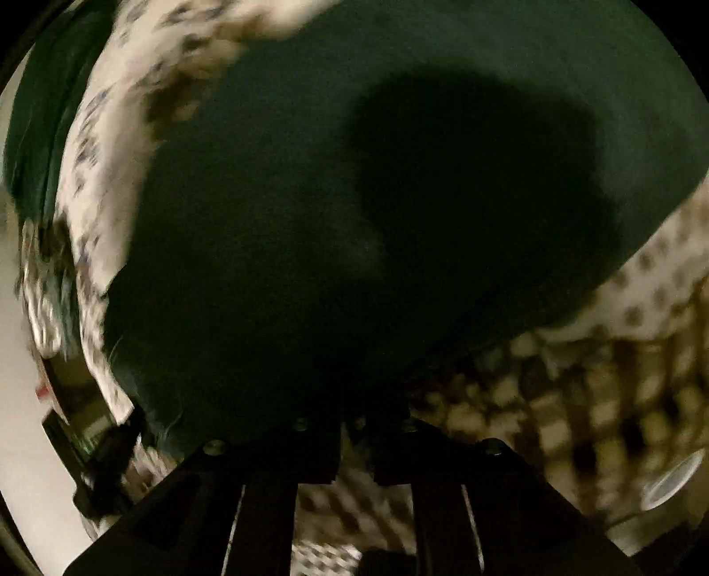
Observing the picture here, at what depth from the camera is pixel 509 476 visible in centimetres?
5.0

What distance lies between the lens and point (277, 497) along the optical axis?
5.6 centimetres

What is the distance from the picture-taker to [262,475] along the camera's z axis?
0.059m

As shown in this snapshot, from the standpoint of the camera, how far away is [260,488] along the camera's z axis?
0.185 feet

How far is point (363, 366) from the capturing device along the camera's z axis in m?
0.106

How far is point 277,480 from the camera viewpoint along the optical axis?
59mm
